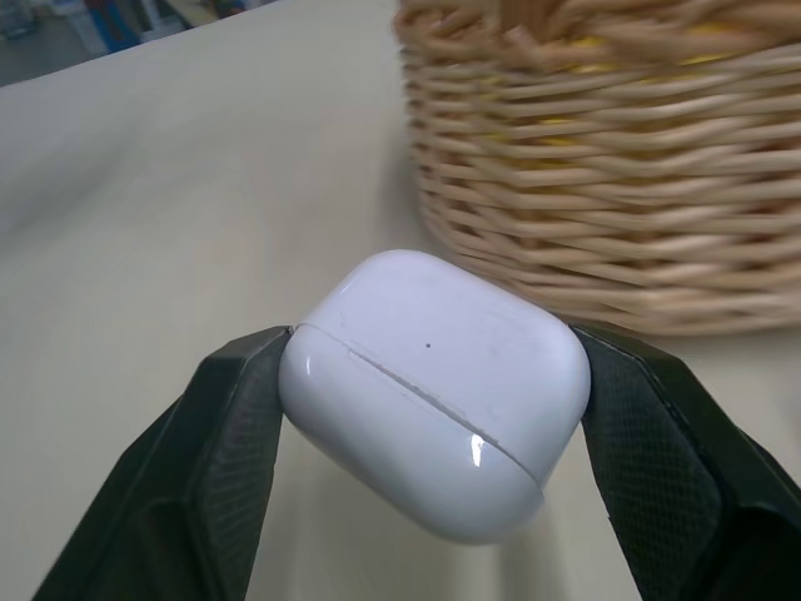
[INFO] the small white rounded case at (438, 390) width estimate: 1.9 inches
